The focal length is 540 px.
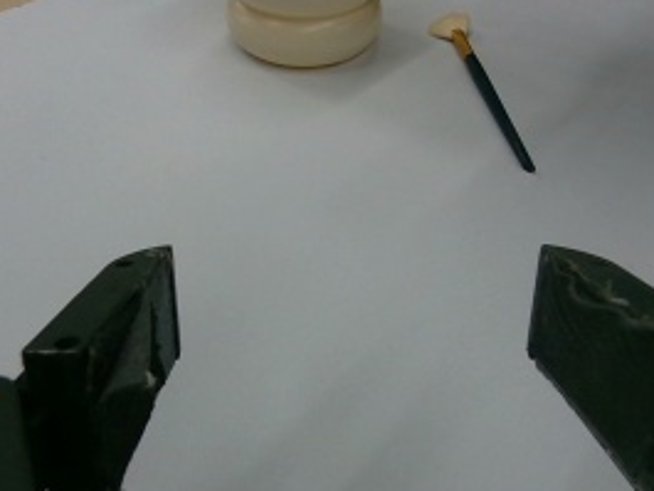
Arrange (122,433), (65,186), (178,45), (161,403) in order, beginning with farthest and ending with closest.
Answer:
(178,45) → (65,186) → (161,403) → (122,433)

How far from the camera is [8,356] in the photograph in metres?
0.20

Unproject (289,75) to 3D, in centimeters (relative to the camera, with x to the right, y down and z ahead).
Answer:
(-2.4, -10.8, 33.8)

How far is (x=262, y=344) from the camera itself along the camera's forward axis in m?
0.21

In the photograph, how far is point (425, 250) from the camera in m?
0.24

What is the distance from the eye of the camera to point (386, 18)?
39.5 centimetres

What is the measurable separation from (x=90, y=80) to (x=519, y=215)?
264 mm

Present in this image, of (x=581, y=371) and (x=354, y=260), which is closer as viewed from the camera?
(x=581, y=371)

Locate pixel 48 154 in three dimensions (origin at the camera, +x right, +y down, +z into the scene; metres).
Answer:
(-0.148, -0.048, 0.278)

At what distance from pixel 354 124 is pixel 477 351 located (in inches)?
5.99

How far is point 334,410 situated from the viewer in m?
0.19

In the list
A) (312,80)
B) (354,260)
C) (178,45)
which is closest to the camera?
(354,260)

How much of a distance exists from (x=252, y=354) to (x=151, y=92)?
0.19 m

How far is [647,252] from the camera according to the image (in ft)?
0.81

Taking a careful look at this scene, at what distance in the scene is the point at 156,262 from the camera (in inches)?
3.60

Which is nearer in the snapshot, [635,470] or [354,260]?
[635,470]

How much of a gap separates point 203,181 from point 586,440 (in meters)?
0.20

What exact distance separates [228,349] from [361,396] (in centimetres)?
5.3

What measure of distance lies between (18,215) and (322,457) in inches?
7.10

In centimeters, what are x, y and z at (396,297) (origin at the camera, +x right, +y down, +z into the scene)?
(2.9, 2.2, 22.4)

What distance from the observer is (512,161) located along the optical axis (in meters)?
0.29

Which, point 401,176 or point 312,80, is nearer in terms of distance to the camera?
point 401,176

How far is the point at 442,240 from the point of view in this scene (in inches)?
9.71
